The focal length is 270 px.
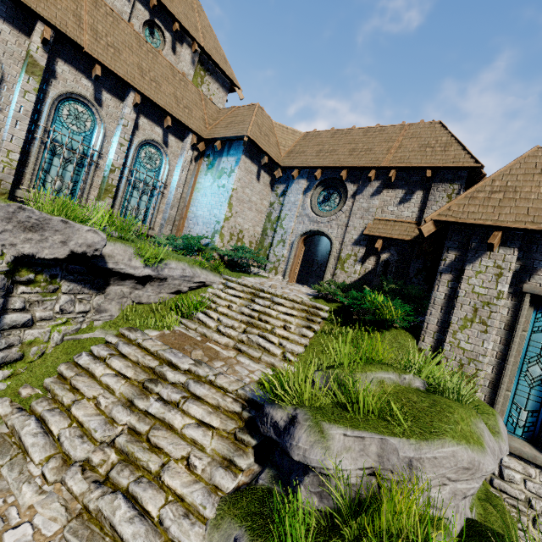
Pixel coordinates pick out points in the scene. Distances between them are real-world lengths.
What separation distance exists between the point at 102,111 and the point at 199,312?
8.89 metres

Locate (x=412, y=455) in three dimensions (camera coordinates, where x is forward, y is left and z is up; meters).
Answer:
(3.31, -1.73, -2.25)

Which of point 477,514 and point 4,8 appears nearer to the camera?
point 477,514

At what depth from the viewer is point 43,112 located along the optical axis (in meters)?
9.26

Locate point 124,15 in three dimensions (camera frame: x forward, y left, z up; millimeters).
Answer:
(12852, 6928, 12109)

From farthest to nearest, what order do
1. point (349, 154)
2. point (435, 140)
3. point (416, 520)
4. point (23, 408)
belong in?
point (349, 154)
point (435, 140)
point (23, 408)
point (416, 520)

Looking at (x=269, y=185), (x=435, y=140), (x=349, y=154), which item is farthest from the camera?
(x=269, y=185)

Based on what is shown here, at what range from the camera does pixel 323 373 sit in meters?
4.68

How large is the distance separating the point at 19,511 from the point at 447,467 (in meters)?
5.83

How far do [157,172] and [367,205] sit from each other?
9967 mm

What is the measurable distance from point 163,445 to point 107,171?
1053cm

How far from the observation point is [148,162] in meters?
12.5

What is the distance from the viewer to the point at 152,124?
482 inches

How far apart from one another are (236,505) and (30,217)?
6385mm

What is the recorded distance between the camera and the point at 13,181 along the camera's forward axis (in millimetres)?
9047

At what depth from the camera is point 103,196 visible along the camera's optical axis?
35.8ft

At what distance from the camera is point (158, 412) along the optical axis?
518 centimetres

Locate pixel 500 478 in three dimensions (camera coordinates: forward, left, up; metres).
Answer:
(6.14, -5.19, -4.71)

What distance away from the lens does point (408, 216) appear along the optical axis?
11.3 m

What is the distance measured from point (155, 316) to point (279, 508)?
252 inches

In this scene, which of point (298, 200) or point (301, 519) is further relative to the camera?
point (298, 200)

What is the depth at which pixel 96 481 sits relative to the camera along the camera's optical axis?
4.24m
